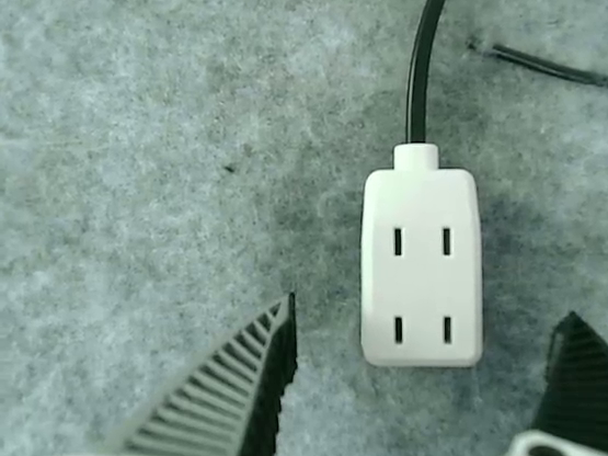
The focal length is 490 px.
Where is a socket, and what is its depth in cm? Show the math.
Location: (422, 264)
Edges: (422, 144), (422, 365)
Size in pixels = 365 - 144 = 221 px
Actual size: about 5.2 cm
Distance = focal length * actual size / size in pixels = 490 * 5.2 / 221 = 11.5 cm
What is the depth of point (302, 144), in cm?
14.3
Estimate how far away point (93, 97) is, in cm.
14.6
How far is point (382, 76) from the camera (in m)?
0.14
